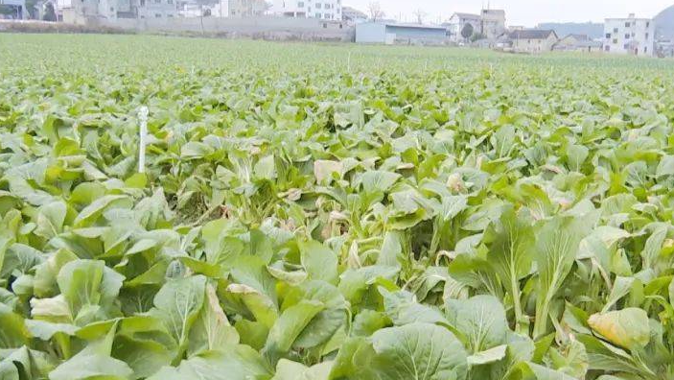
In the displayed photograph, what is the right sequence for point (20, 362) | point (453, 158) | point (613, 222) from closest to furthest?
1. point (20, 362)
2. point (613, 222)
3. point (453, 158)

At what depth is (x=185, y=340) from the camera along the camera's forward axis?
178cm

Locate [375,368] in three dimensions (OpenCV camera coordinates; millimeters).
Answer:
(85, 391, 1501)

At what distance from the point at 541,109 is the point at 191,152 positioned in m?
4.37

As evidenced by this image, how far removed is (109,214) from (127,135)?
286 cm

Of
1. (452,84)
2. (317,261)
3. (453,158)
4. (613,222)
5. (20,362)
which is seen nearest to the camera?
(20,362)

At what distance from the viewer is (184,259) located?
208 cm

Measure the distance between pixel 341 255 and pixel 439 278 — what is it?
70 cm

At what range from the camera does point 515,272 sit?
2438 mm

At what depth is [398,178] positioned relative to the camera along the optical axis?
4000mm

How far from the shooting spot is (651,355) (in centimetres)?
204

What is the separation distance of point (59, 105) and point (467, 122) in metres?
3.94

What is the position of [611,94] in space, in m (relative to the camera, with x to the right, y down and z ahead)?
(4.20, -1.46, 10.26)

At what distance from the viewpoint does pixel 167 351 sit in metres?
1.70

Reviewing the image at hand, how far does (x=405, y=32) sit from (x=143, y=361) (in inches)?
2979

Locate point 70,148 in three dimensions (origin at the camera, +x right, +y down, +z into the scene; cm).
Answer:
(-161, -25, 433)

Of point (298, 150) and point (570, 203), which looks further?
point (298, 150)

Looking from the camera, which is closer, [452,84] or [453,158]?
[453,158]

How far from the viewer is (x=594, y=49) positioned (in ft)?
254

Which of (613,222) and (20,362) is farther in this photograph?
(613,222)

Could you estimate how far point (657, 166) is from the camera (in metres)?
4.28

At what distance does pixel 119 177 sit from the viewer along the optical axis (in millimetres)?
4638

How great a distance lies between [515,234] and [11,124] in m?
5.10
